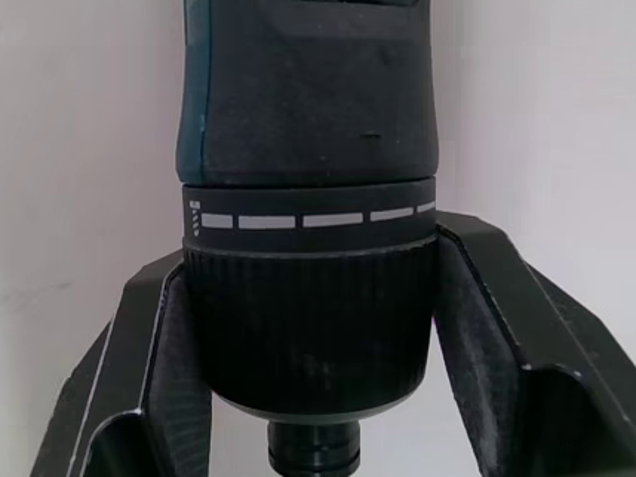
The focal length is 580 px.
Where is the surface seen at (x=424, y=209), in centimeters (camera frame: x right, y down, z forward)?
(1.5, -0.4, 8.2)

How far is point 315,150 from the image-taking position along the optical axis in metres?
0.07

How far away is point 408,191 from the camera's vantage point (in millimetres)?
79

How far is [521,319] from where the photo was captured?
6.8cm

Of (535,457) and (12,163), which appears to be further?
(12,163)

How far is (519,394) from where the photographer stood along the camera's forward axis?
65mm

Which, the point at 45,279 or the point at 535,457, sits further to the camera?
the point at 45,279

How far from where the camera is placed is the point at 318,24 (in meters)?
0.07

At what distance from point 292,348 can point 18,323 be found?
102 millimetres

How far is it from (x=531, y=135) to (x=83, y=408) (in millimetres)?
96

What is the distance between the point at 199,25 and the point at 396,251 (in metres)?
0.04

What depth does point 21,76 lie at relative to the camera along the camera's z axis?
0.13 meters

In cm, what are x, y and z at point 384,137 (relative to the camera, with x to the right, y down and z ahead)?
(0.9, -1.3, 7.6)

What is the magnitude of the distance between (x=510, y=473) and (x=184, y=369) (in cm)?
4.2

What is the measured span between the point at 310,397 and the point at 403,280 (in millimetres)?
21

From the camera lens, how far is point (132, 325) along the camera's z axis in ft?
0.24

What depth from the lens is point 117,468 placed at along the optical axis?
0.06 metres

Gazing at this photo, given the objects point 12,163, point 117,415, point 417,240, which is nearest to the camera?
point 117,415

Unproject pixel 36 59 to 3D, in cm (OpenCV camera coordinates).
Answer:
(-6.4, -4.0, 12.4)

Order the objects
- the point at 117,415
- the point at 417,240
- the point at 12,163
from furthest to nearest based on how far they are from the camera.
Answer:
the point at 12,163, the point at 417,240, the point at 117,415

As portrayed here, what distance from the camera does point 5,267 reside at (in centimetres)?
14.3

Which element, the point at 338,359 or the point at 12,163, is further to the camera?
the point at 12,163
